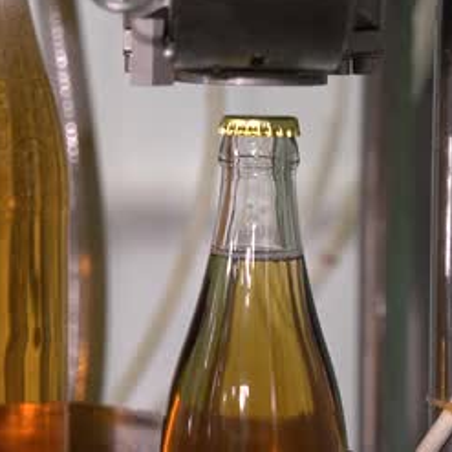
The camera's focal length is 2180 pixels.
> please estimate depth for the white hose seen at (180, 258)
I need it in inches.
Its depth is about 48.1 inches.
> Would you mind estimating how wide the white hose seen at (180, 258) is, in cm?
Somewhere near 1.0 centimeters.
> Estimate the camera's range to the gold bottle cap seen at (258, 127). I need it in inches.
I'd say 32.4 inches.
